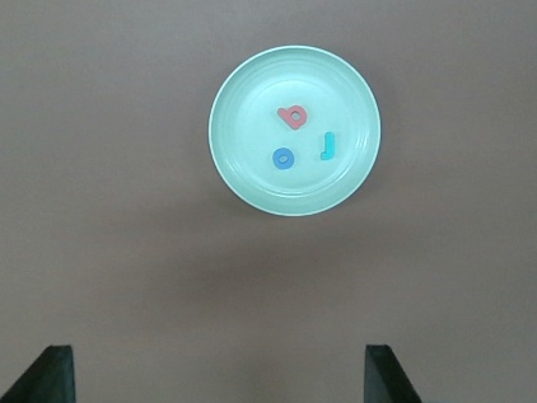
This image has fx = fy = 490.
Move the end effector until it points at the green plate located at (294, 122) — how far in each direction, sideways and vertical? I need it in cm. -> 6.0 to the right, then 8.0 up
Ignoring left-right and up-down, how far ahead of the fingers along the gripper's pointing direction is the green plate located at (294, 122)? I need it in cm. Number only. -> 43.0
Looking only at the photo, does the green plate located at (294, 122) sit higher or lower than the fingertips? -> higher
